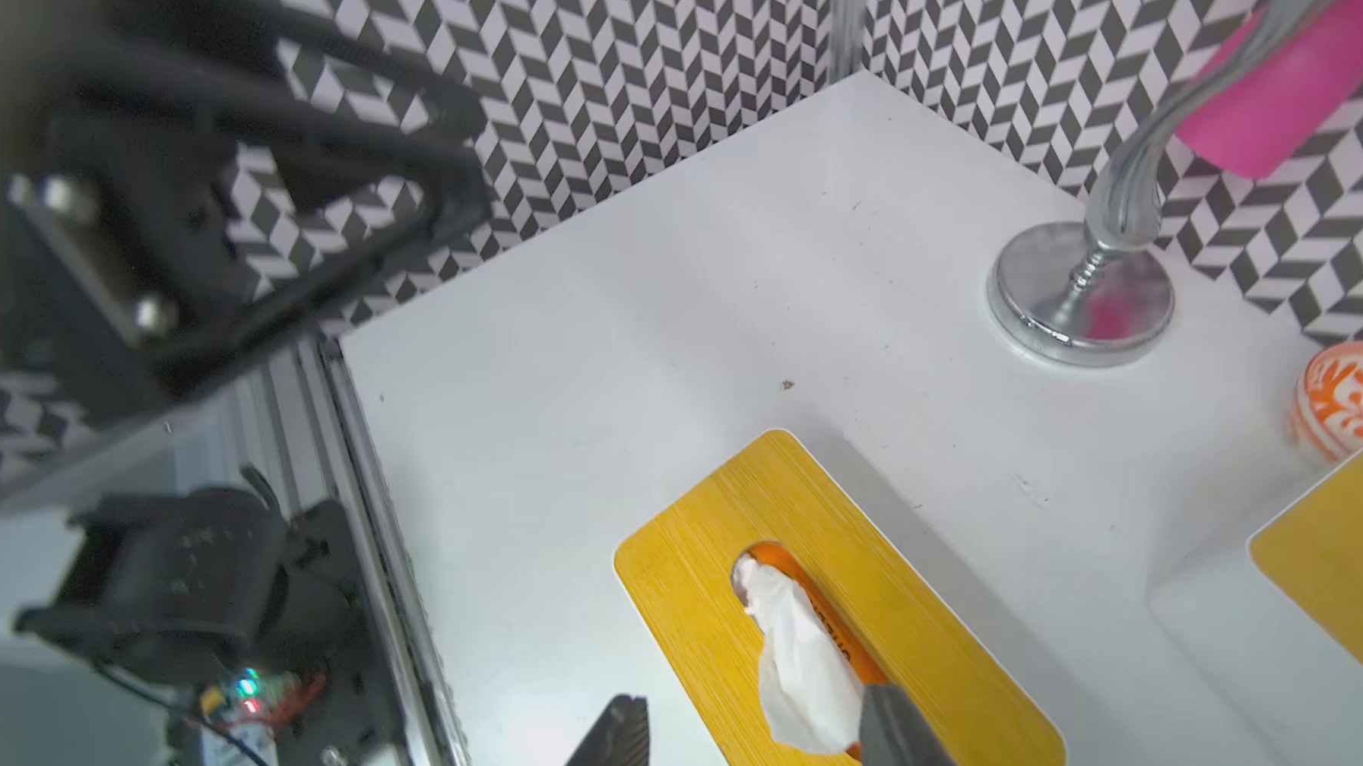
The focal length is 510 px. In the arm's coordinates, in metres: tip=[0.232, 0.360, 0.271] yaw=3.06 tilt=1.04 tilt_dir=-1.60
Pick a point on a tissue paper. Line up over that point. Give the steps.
Tissue paper: at (809, 677)
Where the gripper would land: (751, 740)
Gap right in the picture ≈ 0.026 m
Gap up in the picture ≈ 0.021 m
Picture right, in the arm's axes = (cos(yaw), sin(yaw)) = (cos(3.06), sin(3.06)) = (-0.997, 0.082)
Picture up, in the arm's axes = (-sin(yaw), cos(yaw)) = (-0.082, -0.997)
Move = gap right × picture right + gap up × picture up = 0.026 × (-0.997, 0.082) + 0.021 × (-0.082, -0.997) = (-0.028, -0.019) m
Target = tip + move = (0.232, 0.360) + (-0.028, -0.019) = (0.204, 0.341) m
Length of the move = √((-0.028)² + (-0.019)²) = 0.034 m
Lined up already (within 0.02 m)? 0.034 ≥ 0.02, so no
